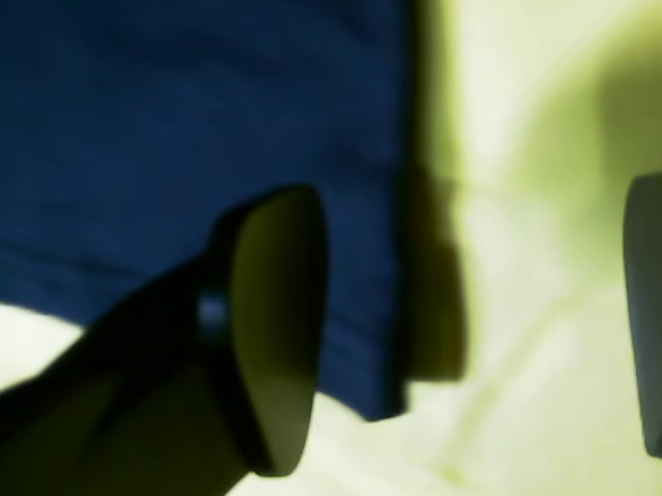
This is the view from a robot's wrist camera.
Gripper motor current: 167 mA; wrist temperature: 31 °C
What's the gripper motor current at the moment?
It reads 167 mA.
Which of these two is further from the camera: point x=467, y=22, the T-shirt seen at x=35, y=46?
the T-shirt seen at x=35, y=46
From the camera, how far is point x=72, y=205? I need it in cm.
about 23.1 centimeters
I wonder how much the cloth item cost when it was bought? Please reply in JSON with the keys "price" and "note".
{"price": null, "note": "The photo doesn't show what the cloth cost, so I can't tell."}
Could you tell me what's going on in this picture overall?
A blurry close-up shows a piece of dark blue fabric with a stitched hem lying on a pale, yellowish-white surface. Dark gripper fingers reach in from the left and right edges, and shadows fall across the pale surface.
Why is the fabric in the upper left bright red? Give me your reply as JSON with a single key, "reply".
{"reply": "The fabric in the upper left isn't bright red; it is dark blue."}
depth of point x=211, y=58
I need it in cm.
about 18.2 centimeters
